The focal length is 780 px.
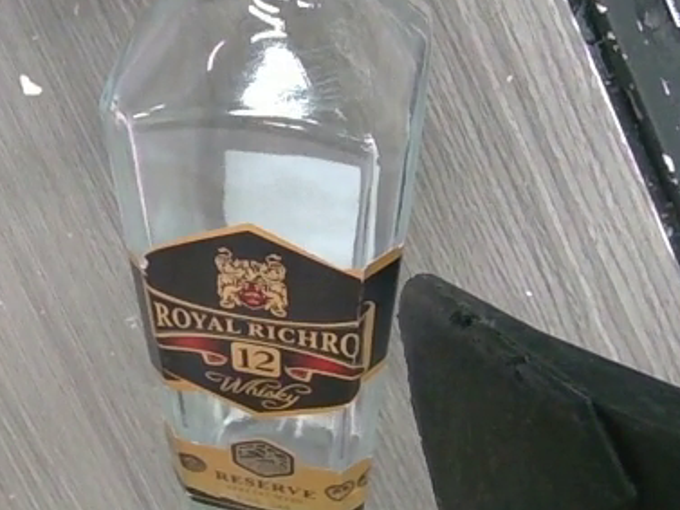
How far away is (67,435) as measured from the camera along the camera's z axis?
0.34 m

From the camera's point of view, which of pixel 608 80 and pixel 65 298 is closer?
pixel 608 80

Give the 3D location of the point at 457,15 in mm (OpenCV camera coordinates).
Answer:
(39, -81, 271)

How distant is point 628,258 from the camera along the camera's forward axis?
0.29m

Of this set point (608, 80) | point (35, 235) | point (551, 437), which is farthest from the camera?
point (35, 235)

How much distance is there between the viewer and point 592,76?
273 mm

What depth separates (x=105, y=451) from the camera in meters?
0.34

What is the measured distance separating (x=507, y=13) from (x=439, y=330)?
0.17 metres

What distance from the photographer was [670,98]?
27.2 cm

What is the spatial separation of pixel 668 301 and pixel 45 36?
24.5cm

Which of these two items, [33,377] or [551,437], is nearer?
[551,437]

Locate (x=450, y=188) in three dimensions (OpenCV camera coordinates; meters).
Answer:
(0.037, -0.024, 0.289)

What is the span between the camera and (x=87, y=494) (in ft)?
1.14

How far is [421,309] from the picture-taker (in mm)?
143

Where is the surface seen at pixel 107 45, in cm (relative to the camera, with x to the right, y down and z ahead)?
(-8.9, -8.1, 28.7)

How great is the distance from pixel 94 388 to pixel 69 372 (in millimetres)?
13

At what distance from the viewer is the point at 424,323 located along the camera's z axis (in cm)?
14.0

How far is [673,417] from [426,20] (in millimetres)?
208

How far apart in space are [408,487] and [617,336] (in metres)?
0.10

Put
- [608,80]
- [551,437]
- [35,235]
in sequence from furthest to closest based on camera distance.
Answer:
[35,235] > [608,80] > [551,437]

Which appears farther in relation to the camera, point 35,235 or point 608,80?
point 35,235

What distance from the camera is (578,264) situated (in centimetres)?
29.2
